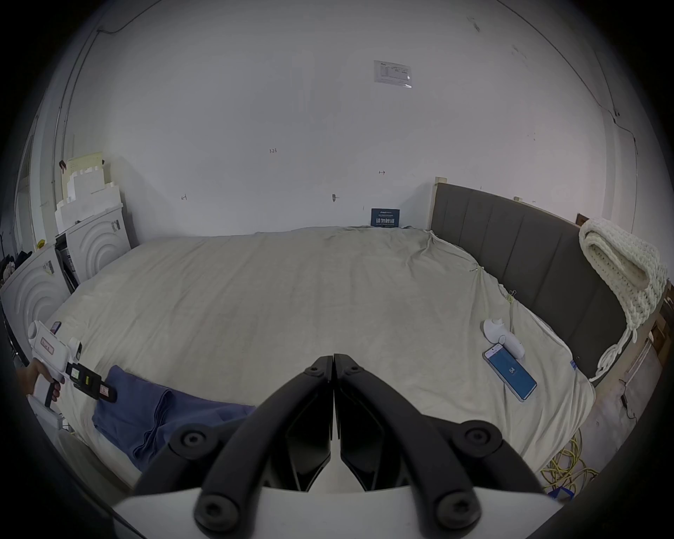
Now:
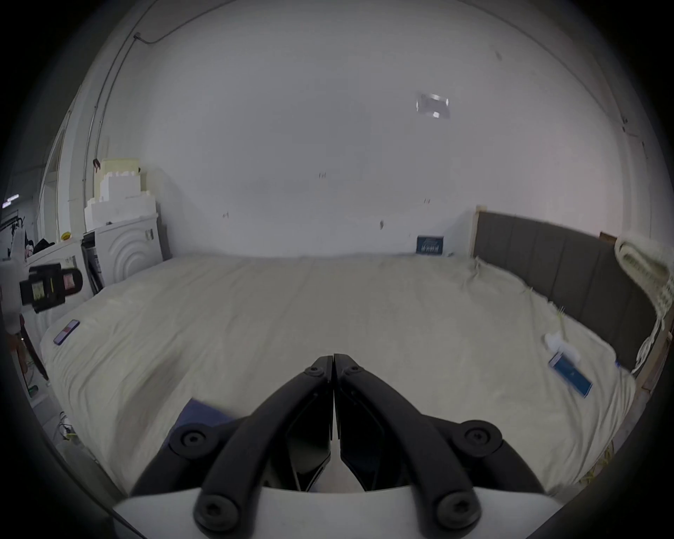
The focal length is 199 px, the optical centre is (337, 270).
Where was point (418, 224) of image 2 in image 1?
[373, 196]
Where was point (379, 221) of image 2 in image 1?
[331, 194]
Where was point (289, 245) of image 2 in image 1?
[245, 223]
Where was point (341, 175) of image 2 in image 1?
[292, 150]
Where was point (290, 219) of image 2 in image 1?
[244, 197]
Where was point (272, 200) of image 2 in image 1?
[226, 179]
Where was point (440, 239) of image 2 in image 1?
[396, 212]
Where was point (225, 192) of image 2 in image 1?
[183, 175]
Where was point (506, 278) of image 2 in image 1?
[457, 254]
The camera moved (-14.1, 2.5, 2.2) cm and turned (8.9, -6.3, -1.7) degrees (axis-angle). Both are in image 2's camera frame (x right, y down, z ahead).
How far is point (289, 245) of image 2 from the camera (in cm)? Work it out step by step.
Match in image 1: (245, 223)
Lens distortion: too large to triangulate
Depth ~ 118.5 cm
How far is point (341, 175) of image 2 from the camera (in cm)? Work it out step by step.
Match in image 1: (292, 150)
Lens distortion: too large to triangulate
Depth ~ 104.1 cm
